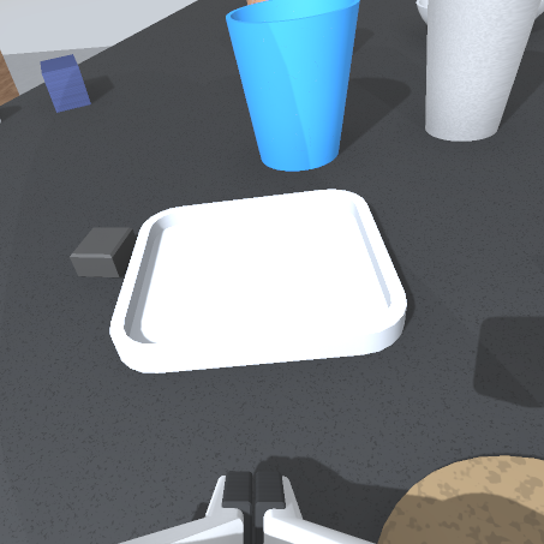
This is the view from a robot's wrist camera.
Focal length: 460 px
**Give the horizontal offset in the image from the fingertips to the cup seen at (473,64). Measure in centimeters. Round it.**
14 centimetres right

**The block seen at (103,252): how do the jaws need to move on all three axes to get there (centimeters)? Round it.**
8 centimetres left, then 8 centimetres up, then 11 centimetres forward

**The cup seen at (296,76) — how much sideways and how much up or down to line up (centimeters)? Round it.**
2 centimetres right, then 18 centimetres up

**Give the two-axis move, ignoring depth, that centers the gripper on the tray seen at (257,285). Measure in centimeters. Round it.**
0 centimetres right, then 6 centimetres up

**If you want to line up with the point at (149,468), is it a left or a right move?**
Left

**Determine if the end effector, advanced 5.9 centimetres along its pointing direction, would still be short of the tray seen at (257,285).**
Yes

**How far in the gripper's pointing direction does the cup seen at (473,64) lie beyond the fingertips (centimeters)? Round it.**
16 centimetres

